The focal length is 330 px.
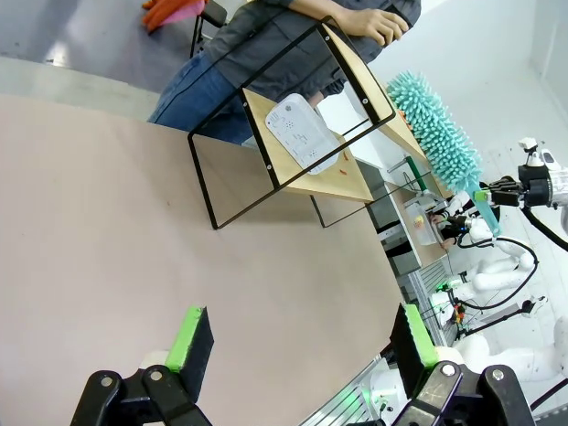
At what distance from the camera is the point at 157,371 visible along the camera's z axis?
0.09m

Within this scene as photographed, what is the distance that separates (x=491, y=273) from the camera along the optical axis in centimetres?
177.8

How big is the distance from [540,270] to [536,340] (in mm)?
781

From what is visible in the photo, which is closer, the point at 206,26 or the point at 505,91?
the point at 206,26

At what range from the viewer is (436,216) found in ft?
7.51

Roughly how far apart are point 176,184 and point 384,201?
1.79m

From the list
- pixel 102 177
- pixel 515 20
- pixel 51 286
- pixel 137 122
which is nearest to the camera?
pixel 51 286

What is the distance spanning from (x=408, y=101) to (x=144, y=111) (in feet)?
5.07

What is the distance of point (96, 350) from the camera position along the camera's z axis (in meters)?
0.33

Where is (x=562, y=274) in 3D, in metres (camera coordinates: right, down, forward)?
(2.860, 0.620, 2.496)

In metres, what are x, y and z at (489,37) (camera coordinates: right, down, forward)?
(1.775, -1.524, 2.178)

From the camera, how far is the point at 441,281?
2.38 meters

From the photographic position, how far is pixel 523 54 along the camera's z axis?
244.9 cm

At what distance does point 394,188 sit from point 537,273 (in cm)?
215.0

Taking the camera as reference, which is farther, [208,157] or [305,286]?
[305,286]

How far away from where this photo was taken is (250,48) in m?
0.73

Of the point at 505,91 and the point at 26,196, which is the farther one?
the point at 505,91

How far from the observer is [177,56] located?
2.17 meters

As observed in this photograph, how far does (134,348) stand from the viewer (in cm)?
37.0

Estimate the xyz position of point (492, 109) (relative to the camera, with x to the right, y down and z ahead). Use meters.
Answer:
(2.232, -1.118, 2.941)

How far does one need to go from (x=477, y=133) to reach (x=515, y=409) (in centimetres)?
371.7

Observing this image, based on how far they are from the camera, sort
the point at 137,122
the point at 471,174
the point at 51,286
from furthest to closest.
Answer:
the point at 471,174 > the point at 137,122 > the point at 51,286

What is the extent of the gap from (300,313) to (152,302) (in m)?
0.33
